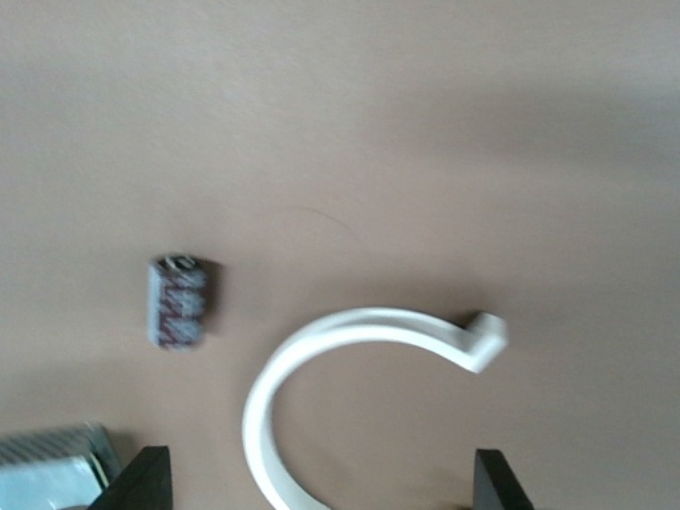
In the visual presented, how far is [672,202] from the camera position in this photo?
252 mm

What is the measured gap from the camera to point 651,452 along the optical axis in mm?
292

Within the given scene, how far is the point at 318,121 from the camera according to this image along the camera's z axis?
265mm

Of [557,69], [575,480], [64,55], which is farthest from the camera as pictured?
[575,480]

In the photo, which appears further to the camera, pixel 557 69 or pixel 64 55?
pixel 64 55

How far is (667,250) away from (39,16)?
34.1 centimetres

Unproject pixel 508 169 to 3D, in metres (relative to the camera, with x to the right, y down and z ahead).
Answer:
(0.084, -0.043, 0.258)

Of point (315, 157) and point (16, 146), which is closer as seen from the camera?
point (315, 157)

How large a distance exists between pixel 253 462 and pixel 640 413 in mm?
229

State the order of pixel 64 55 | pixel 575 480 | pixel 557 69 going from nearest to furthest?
pixel 557 69 → pixel 64 55 → pixel 575 480

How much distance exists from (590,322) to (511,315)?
0.139 feet

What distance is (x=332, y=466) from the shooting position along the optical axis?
326 millimetres

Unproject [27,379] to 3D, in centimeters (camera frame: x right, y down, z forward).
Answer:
(-20.5, 8.2, 33.7)

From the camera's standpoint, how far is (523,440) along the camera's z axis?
0.989ft

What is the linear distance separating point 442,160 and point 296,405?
6.72 inches

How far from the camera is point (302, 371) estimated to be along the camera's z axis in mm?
308

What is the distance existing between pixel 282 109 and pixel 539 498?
27.9cm

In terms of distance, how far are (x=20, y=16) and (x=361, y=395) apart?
0.272 m

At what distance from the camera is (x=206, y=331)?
30.9 cm

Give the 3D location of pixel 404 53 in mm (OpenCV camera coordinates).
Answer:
(31, -96, 250)

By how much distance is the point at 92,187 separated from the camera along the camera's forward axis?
0.292 metres

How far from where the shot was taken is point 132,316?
1.025ft

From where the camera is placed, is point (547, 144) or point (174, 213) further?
point (174, 213)
